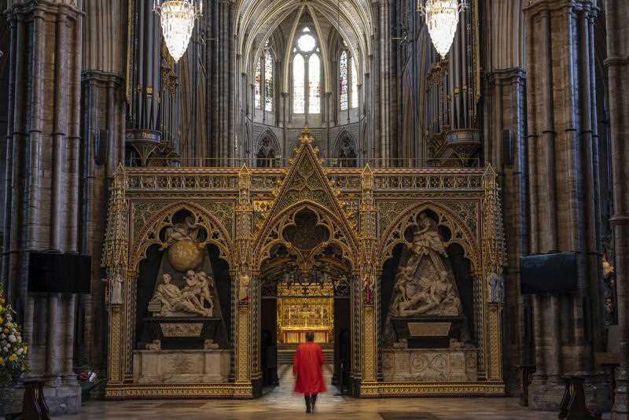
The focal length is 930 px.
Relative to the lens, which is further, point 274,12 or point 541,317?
point 274,12

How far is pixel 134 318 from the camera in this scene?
24.0 metres

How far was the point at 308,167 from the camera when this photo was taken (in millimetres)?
24453

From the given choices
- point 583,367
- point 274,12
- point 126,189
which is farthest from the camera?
point 274,12

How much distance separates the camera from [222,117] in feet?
148

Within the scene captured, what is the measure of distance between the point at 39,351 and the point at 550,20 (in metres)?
13.3

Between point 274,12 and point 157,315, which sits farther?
point 274,12

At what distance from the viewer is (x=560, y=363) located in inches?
790

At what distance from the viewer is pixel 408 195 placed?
24438 millimetres

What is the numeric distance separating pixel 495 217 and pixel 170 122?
34.6 ft

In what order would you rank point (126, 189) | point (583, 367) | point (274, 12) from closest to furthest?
point (583, 367) < point (126, 189) < point (274, 12)

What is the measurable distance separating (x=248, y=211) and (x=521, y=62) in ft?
27.7

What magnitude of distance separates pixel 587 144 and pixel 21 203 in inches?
485

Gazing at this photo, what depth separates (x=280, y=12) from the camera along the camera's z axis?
2477 inches

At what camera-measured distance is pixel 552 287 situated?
65.7ft

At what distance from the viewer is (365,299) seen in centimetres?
2377

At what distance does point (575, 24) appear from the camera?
2088cm

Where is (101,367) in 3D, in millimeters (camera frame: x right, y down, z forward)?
(-5548, 4097, 24297)

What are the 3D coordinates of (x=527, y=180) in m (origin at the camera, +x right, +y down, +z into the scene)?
(5.63, -0.78, 24.73)

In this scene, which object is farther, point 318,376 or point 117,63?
point 117,63

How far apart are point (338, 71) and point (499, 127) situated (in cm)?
4342

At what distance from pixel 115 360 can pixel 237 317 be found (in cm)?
321

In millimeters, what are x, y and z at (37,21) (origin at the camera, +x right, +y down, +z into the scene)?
(-6045, -4107, 20391)
